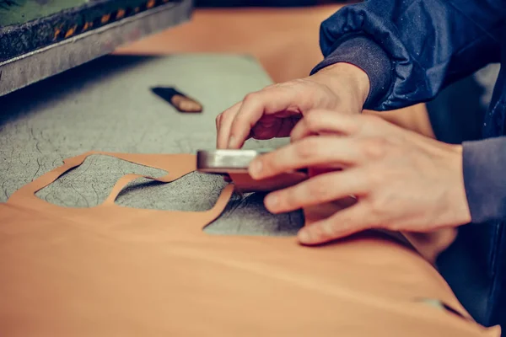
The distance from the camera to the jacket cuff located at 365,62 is 86 centimetres.
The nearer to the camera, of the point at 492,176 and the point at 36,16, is the point at 492,176.
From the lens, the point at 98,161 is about 82 centimetres away.
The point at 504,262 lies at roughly 90 centimetres from the camera.
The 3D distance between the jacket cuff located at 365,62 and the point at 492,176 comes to 26 centimetres.
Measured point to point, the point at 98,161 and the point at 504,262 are 48 centimetres apart.
